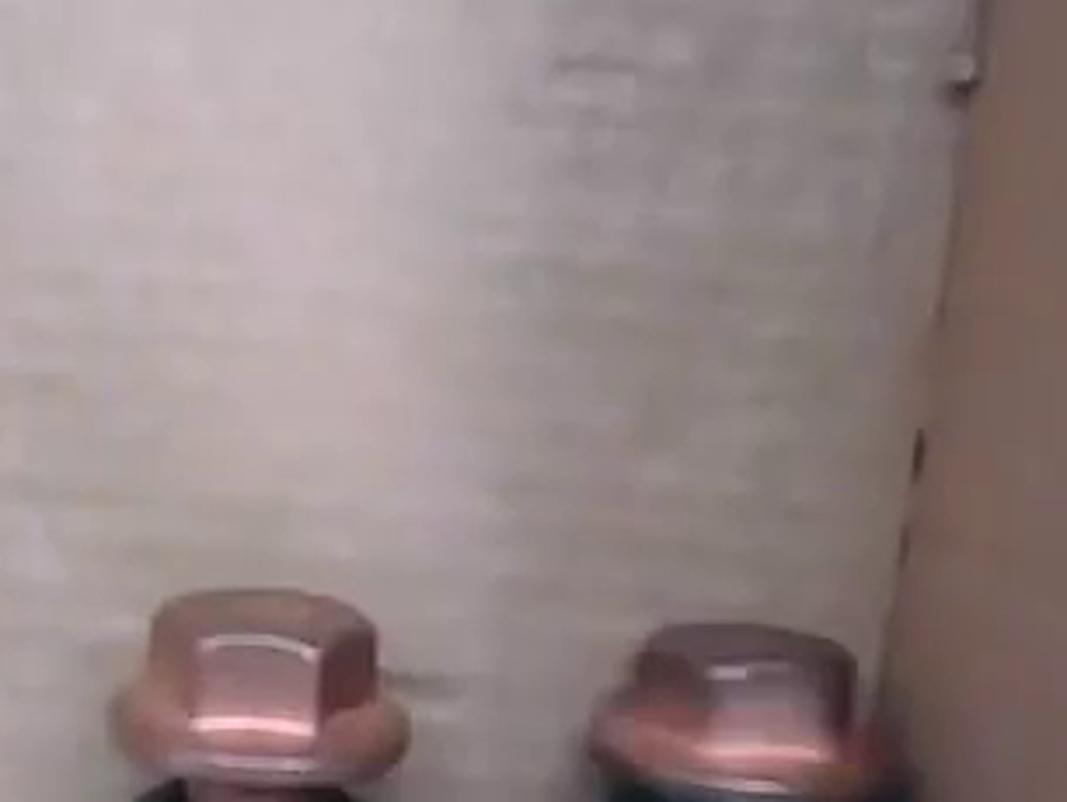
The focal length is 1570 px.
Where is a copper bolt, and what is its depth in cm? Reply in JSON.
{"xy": [727, 709], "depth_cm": 12.7}
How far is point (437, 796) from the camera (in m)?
0.142
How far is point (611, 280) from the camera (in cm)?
13.3
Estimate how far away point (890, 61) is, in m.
0.131
